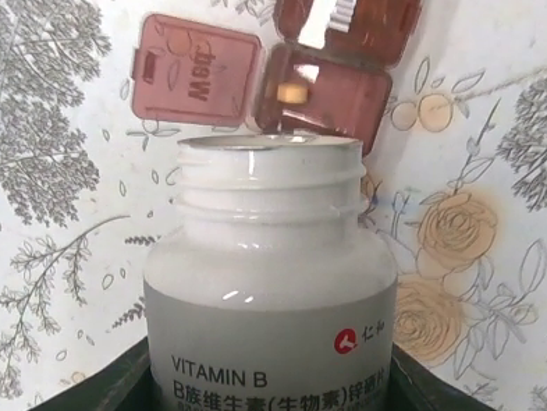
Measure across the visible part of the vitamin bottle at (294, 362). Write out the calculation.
Physical size ≈ 4.5 cm
Opposite edges: (152, 362), (389, 362)
Apparent size = 389 - 152 = 237 px
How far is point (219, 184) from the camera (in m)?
0.090
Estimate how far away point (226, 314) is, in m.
0.090
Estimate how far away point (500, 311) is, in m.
0.204
